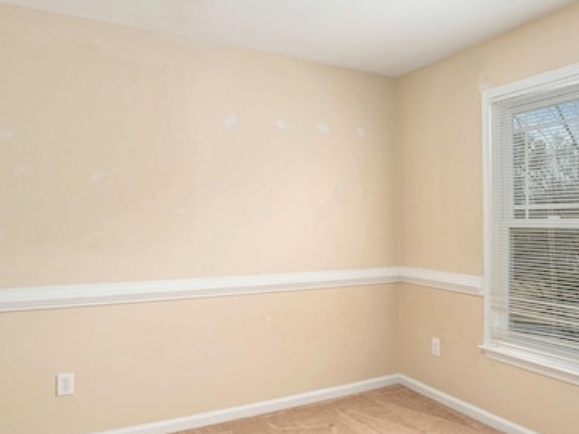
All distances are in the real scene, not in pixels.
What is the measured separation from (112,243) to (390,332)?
217 cm

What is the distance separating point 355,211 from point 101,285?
1.82 metres

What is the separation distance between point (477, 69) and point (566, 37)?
0.67 m

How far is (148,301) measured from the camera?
126 inches

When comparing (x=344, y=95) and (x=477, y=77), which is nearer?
(x=477, y=77)

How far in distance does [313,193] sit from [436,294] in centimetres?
119

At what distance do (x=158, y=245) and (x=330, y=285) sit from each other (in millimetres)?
1266

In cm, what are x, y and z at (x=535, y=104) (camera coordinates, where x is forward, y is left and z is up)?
(280, -148, 68)

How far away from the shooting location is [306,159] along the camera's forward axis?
3678mm

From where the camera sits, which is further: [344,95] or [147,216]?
[344,95]

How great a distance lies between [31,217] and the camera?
300 cm

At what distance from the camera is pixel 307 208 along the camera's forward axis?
367 centimetres

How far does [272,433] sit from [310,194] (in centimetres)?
165

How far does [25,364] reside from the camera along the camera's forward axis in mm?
2966

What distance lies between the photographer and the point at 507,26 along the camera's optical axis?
285 cm

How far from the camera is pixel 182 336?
3289 mm

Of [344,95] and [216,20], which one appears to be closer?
[216,20]

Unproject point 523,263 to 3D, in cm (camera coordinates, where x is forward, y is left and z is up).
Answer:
(287, -145, -29)

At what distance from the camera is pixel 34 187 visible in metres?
3.01

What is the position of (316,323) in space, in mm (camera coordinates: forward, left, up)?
(3669, -216, -794)

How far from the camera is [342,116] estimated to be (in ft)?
12.5
